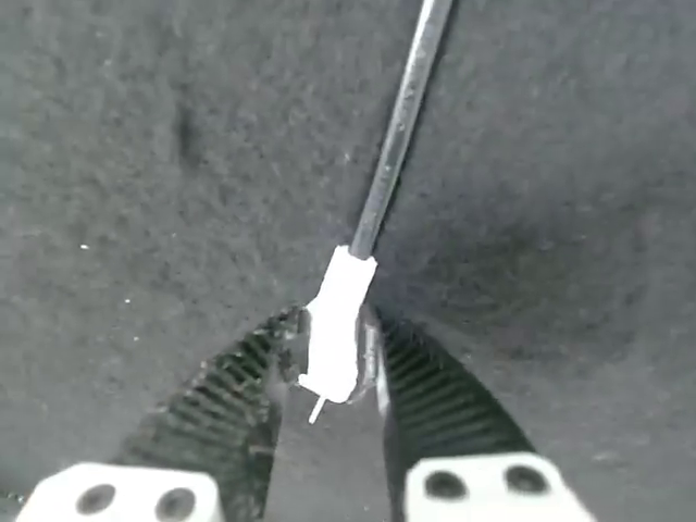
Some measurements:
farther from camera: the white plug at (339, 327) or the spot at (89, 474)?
The white plug at (339, 327).
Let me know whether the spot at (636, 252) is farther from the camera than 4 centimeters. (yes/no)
Yes.
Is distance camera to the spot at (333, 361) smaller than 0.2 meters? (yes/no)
Yes.
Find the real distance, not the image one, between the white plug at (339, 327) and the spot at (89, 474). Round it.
2 inches.
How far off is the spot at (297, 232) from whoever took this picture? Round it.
4 inches.
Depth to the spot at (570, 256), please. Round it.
4 inches.
